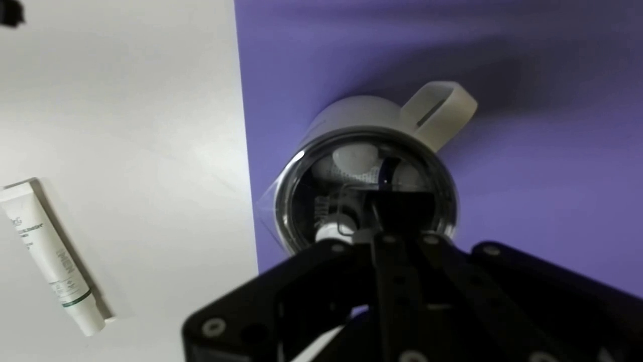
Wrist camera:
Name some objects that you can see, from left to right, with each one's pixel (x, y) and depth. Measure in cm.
1. white cosmetic tube: [20, 202], 29.3 cm
2. white mug: [436, 113], 16.6 cm

